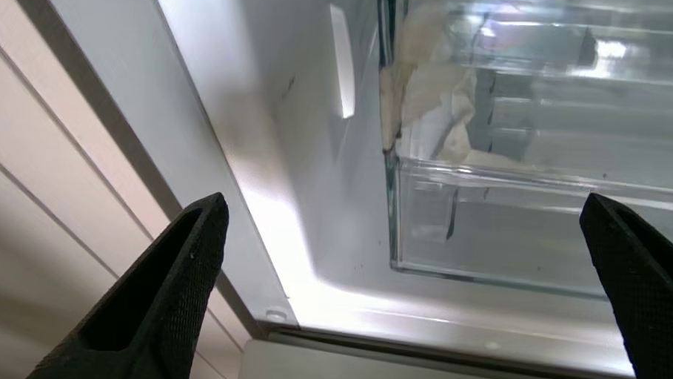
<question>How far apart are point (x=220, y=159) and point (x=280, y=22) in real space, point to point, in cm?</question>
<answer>My estimate is 5.2 centimetres.</answer>
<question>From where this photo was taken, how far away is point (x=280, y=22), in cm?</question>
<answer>I'd say 14.5 centimetres.</answer>
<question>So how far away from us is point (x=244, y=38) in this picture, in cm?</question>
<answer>13.6 centimetres.</answer>
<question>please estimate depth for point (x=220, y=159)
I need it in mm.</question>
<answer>Maybe 172 millimetres.</answer>
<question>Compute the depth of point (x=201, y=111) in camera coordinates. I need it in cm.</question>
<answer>Approximately 15.5 centimetres.</answer>
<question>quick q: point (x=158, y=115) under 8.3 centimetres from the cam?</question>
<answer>Nope.</answer>
